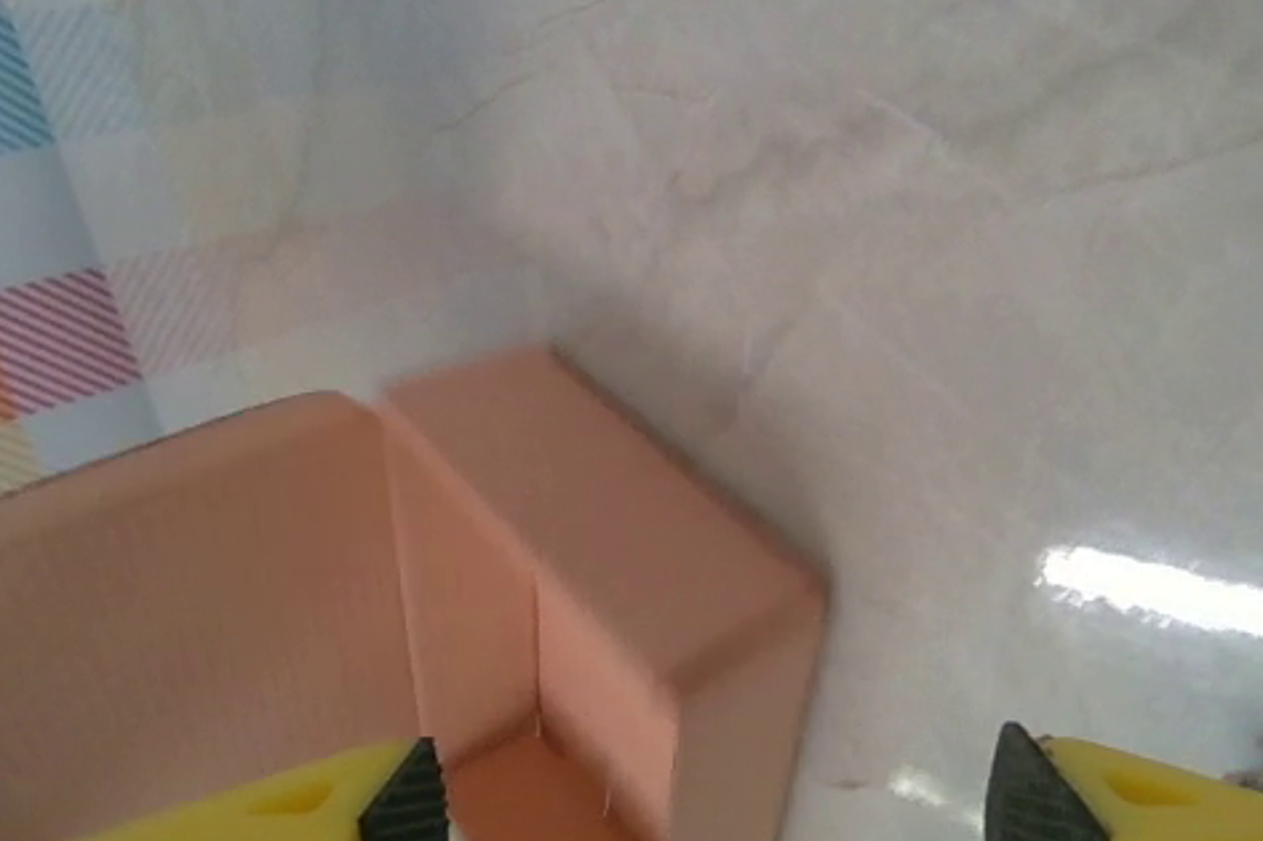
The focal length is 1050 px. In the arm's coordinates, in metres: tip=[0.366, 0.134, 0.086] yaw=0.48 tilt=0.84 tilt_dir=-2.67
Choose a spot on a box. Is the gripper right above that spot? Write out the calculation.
Box: pixel (479, 567)
Going straight down, the gripper lands at: (1151, 485)
Error right in the image ≈ -0.162 m
Error up in the image ≈ -0.089 m
Image right, in the arm's axes = (cos(yaw), sin(yaw)) = (cos(0.48), sin(0.48)) = (0.887, 0.462)
Image up, in the arm's axes = (-sin(yaw), cos(yaw)) = (-0.462, 0.887)
Move = error right × image right + error up × image up = -0.162 × (0.887, 0.462) + (-0.089) × (-0.462, 0.887) = (-0.103, -0.154) m
Goal = tip + move = (0.366, 0.134) + (-0.103, -0.154) = (0.263, -0.020) m
Distance to move = √((-0.103)² + (-0.154)²) = 0.185 m
Lined up (within 0.02 m)? 0.185 ≥ 0.02, so no
